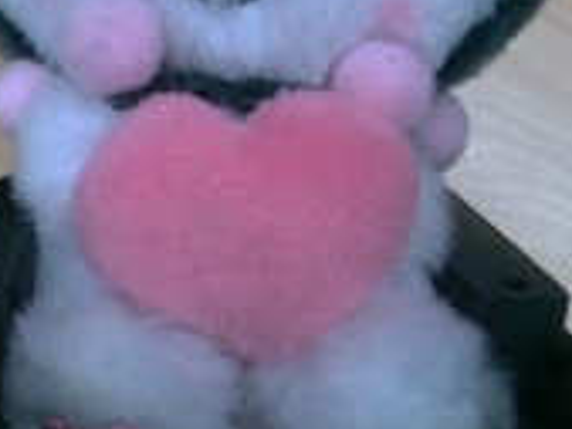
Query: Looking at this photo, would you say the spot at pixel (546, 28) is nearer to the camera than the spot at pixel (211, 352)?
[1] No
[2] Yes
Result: 1
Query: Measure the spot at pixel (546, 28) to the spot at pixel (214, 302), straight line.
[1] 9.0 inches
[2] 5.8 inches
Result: 1
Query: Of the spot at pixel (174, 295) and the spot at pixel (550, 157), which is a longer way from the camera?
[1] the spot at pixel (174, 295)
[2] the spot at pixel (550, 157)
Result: 2
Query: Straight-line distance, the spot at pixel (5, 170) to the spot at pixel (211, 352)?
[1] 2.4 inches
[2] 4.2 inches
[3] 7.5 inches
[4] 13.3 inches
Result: 3
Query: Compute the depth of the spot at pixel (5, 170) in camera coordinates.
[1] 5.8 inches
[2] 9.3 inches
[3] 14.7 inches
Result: 2
